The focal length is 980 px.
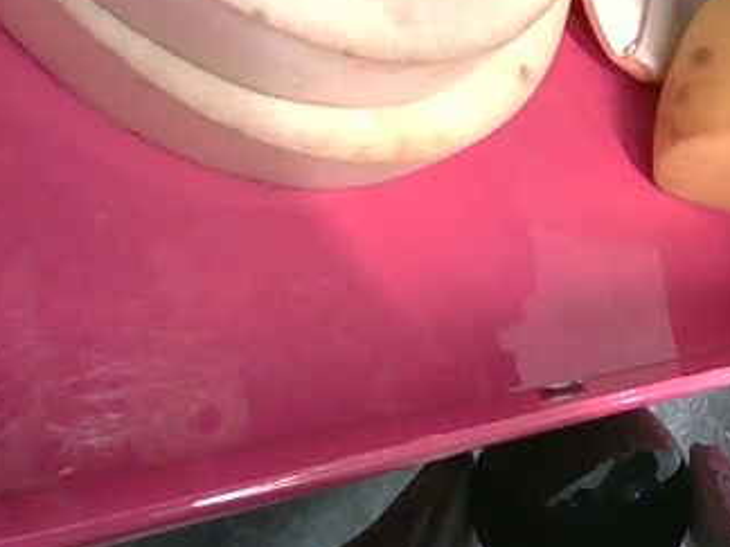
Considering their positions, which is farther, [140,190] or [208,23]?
[140,190]

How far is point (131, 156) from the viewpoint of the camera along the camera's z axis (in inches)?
5.18

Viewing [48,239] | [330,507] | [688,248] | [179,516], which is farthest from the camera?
[688,248]

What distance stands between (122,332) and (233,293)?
0.01 metres

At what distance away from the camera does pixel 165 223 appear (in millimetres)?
132

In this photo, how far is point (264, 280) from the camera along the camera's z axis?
0.14m

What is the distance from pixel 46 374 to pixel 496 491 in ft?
0.18

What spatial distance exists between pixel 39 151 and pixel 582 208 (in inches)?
3.30

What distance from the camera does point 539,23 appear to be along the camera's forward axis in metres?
0.14

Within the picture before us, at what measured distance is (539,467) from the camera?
0.404ft

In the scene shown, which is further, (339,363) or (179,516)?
(339,363)

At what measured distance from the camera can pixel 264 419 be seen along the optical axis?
0.439 ft

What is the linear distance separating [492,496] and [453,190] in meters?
0.05

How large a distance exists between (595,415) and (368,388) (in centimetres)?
3.3

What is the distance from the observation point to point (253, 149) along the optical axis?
12.6 centimetres

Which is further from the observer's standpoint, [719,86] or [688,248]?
[688,248]

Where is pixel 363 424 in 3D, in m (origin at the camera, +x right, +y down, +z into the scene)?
(0.000, 0.021, 0.140)

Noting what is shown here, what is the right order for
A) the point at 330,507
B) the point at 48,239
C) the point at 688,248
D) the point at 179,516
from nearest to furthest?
the point at 179,516
the point at 48,239
the point at 330,507
the point at 688,248

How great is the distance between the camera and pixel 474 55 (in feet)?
0.41

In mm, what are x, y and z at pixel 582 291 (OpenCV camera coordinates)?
(37, 3, 163)

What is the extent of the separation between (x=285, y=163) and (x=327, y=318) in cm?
2.4

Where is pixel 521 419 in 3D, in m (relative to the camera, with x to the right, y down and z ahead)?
(0.020, 0.018, 0.122)

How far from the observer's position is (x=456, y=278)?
151mm
